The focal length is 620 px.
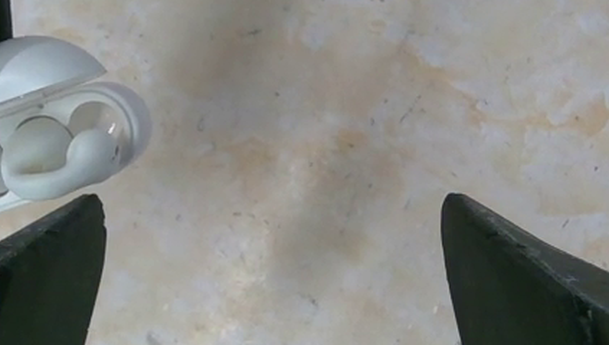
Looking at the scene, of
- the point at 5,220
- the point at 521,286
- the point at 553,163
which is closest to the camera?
the point at 521,286

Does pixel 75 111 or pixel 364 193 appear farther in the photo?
pixel 364 193

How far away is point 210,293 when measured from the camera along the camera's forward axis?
0.990ft

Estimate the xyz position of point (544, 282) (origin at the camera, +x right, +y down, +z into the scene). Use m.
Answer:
(0.036, 0.016, 0.095)

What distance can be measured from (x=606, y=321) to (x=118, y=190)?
264 millimetres

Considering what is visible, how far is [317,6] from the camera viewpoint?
30.4 cm

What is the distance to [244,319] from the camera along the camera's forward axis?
0.300m

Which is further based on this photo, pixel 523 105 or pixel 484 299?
pixel 523 105

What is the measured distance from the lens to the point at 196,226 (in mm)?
304

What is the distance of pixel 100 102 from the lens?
5.84 inches

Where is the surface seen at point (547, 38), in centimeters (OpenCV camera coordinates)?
(11.5, -6.4, 29.2)

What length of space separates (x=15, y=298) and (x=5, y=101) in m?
0.052

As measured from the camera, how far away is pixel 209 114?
306mm

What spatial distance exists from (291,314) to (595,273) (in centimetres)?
21.2

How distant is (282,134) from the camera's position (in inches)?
11.90

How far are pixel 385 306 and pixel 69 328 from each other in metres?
0.192

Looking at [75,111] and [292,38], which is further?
[292,38]

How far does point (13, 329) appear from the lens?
0.319ft

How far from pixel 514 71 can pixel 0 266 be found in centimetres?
25.3

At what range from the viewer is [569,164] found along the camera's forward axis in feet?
0.946

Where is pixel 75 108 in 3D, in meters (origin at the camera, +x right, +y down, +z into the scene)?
(-0.054, -0.015, 0.146)

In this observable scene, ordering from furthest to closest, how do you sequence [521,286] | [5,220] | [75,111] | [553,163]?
[5,220], [553,163], [75,111], [521,286]
